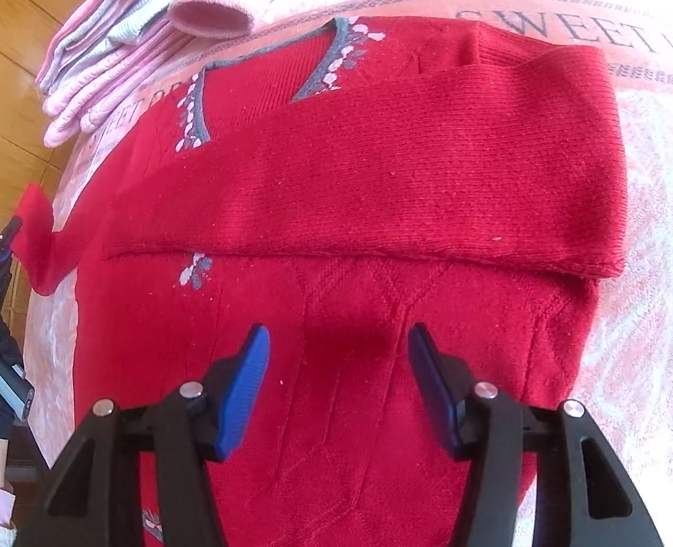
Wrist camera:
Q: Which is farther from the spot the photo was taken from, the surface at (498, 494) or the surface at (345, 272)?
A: the surface at (345, 272)
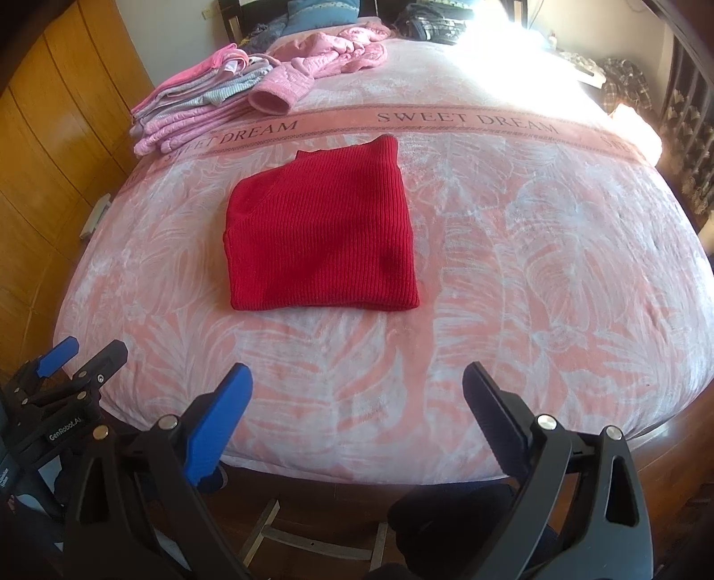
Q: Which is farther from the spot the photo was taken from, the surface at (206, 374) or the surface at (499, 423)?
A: the surface at (206, 374)
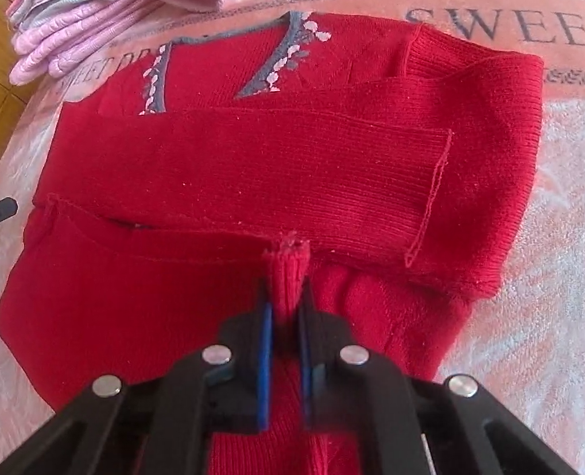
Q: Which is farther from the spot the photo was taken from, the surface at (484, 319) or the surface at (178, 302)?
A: the surface at (178, 302)
